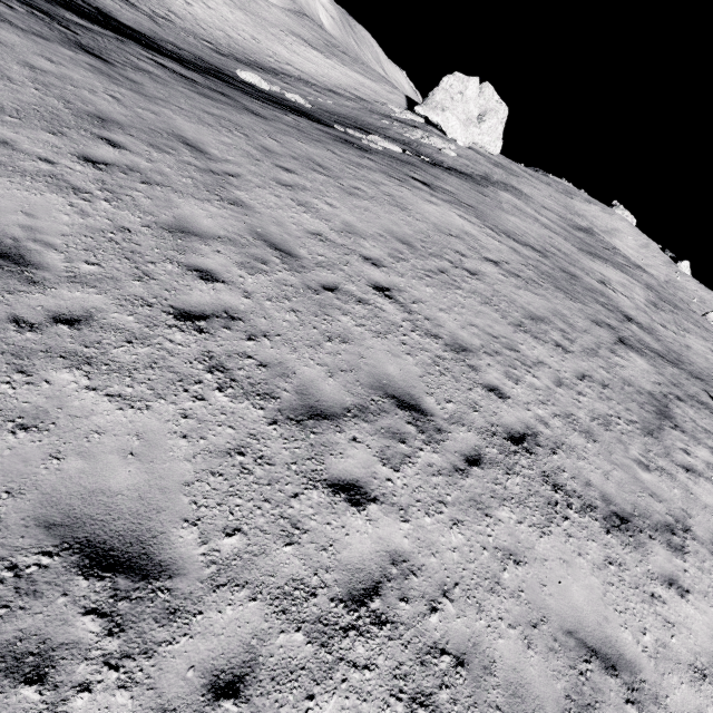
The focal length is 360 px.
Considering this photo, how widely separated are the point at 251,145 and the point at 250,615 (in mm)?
11259

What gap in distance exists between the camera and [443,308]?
8594 millimetres

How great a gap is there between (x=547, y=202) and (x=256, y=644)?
42.7 metres

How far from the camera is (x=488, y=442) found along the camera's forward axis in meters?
6.15

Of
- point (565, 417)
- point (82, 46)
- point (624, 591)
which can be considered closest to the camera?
point (624, 591)

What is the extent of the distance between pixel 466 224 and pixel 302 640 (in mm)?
13754

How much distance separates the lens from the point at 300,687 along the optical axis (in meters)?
3.00

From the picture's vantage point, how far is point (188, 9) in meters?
32.7

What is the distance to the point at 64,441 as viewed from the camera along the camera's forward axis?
3.40 m

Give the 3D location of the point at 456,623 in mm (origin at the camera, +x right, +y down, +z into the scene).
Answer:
(1101, 2947, 3938)

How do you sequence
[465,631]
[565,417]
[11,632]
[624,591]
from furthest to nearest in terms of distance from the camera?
[565,417], [624,591], [465,631], [11,632]

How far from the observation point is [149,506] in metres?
3.36

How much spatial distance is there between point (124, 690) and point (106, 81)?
1257 centimetres

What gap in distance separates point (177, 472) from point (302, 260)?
4.96 metres

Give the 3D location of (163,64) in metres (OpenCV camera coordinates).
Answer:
(-7.31, -11.06, 13.48)

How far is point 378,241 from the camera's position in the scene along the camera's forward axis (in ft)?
31.1

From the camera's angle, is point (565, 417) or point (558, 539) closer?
point (558, 539)

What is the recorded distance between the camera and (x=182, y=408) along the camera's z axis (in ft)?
13.6

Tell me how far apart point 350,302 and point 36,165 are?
5605 millimetres

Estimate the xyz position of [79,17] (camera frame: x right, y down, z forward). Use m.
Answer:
(-10.72, -13.14, 13.80)

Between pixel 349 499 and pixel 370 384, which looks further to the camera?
pixel 370 384

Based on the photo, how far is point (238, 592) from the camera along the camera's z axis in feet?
10.6

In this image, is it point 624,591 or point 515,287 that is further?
point 515,287
